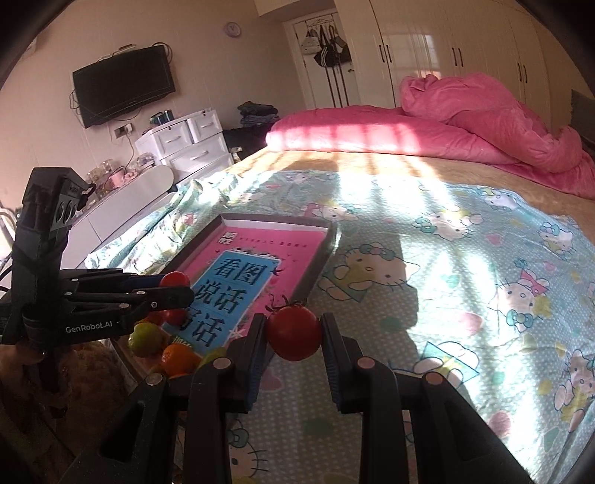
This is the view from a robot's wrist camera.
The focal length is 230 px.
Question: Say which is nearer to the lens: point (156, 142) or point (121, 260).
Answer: point (121, 260)

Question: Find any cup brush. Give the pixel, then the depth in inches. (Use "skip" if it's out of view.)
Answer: skip

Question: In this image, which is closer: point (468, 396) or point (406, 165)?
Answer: point (468, 396)

